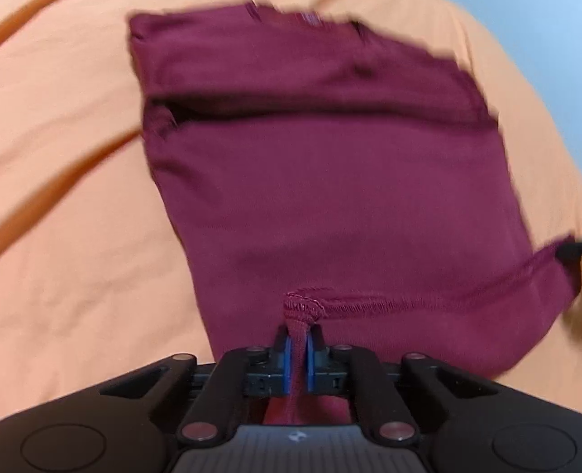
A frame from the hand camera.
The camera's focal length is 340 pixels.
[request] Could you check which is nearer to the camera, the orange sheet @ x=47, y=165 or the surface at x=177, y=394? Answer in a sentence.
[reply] Comparing how far the orange sheet @ x=47, y=165 and the surface at x=177, y=394 are from the camera, the nearer is the surface at x=177, y=394.
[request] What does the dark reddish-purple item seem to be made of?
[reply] It seems to be made of soft woven or knitted fabric.
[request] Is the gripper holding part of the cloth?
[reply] Yes, the gripper's fingers are pinching an edge of the cloth.
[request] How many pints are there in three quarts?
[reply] Six pints
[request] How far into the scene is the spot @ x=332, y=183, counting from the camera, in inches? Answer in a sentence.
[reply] Looking through the camera, the spot @ x=332, y=183 is about 9.4 inches away.
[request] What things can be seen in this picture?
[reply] A maroon cloth item, a pale orange sheet under it, a black gripper, part of another dark gripper at the right edge, and a blue area in the top right corner.
